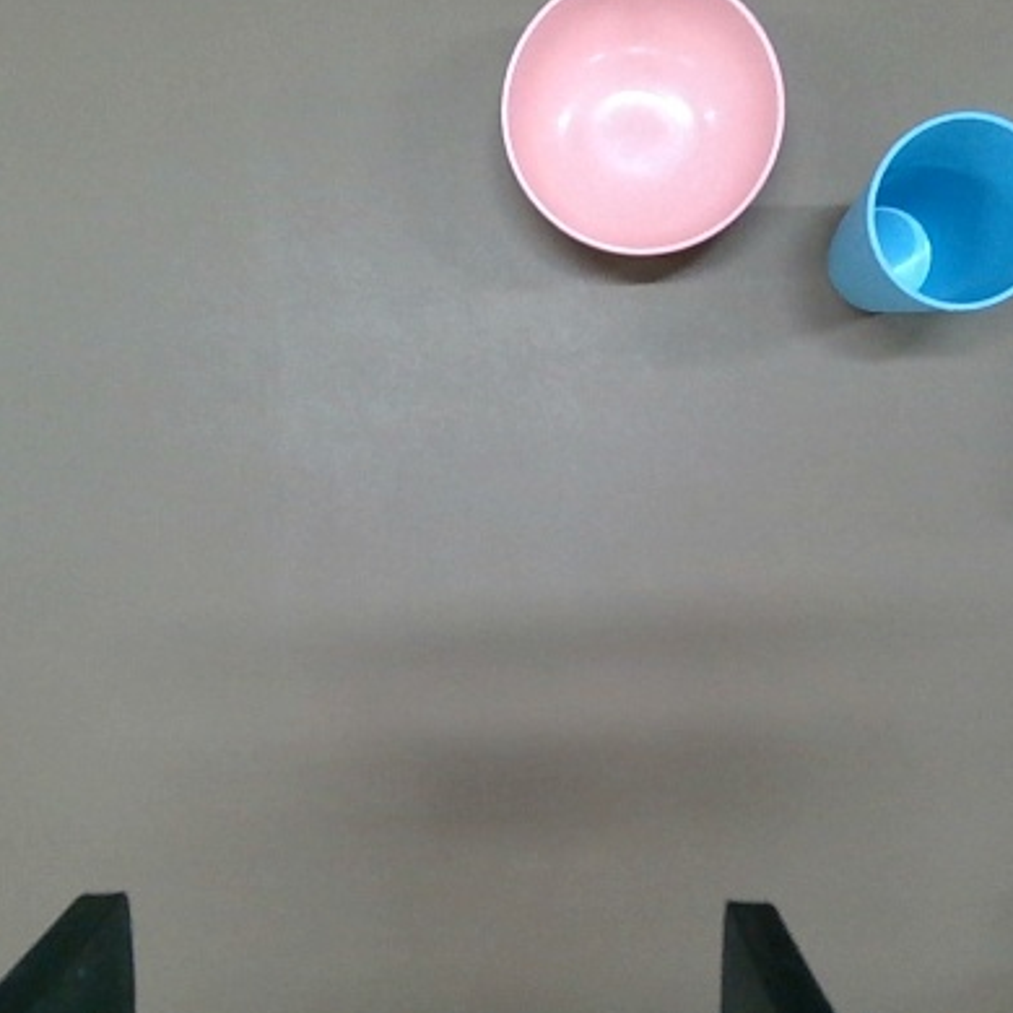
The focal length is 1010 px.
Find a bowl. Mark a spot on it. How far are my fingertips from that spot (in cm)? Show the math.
Where the fingertips would meet: at (436, 923), depth ≈ 16.4 cm
Bowl: at (642, 92), depth ≈ 51.4 cm
Forward = object depth − fingertip depth = 51.4 − 16.4 = 35.0 cm
Right of the fingertips ≈ 8.3 cm
Down from the fingertips ≈ -29.9 cm
Distance = √(forward² + right² + down²) = √(35.0² + 8.3² + (-29.9)²) = 46.8 cm
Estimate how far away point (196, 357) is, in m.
0.55
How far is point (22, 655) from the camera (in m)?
0.56
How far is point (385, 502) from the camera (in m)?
0.55
